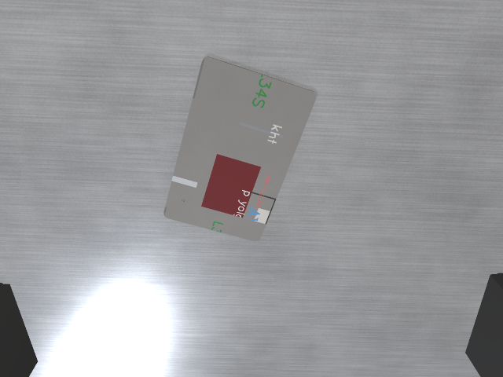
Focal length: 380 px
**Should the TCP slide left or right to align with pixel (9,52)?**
left

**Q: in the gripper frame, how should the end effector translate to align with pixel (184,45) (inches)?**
left 1.1 and up 1.9

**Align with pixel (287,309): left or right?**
right

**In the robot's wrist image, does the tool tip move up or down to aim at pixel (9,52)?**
up

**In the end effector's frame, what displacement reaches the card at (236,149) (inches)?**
left 0.2, up 0.0 and forward 4.4

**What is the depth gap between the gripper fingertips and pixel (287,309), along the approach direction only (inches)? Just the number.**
4.4

